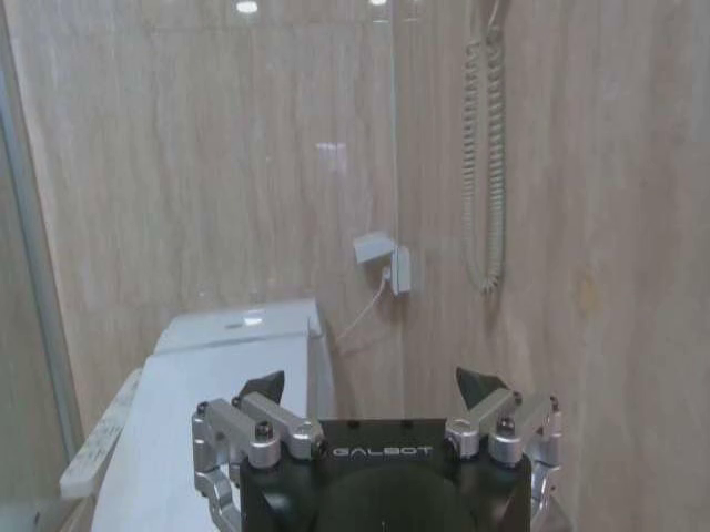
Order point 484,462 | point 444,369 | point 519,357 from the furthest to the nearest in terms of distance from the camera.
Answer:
1. point 444,369
2. point 519,357
3. point 484,462

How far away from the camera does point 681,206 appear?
0.883 ft

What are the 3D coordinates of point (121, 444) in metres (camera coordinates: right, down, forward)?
(-0.455, 0.253, 0.685)

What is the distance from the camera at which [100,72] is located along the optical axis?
1.025 meters

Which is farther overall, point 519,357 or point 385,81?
point 385,81

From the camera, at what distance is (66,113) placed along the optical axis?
3.381 feet

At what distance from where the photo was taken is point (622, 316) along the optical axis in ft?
1.059

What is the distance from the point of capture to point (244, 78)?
1.051m

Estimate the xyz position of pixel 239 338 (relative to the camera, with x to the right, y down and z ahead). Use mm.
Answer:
(-289, 125, 876)

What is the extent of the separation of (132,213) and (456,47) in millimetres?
973

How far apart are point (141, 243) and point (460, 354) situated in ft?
3.160

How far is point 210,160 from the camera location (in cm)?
107.1

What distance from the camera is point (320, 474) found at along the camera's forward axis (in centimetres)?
13.1

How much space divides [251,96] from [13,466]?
103.2cm

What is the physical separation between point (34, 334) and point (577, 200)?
1.373m

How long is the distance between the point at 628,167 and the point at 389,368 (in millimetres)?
966

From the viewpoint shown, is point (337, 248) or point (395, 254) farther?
point (337, 248)

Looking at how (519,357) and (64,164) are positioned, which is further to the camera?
(64,164)

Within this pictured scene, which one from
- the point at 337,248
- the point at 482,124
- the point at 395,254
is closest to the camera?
the point at 482,124

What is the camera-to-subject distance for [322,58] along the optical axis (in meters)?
1.068

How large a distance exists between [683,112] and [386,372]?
1024 mm

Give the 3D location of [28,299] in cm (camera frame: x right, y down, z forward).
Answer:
(-95.3, 6.4, 102.8)

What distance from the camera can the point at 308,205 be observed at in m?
1.122
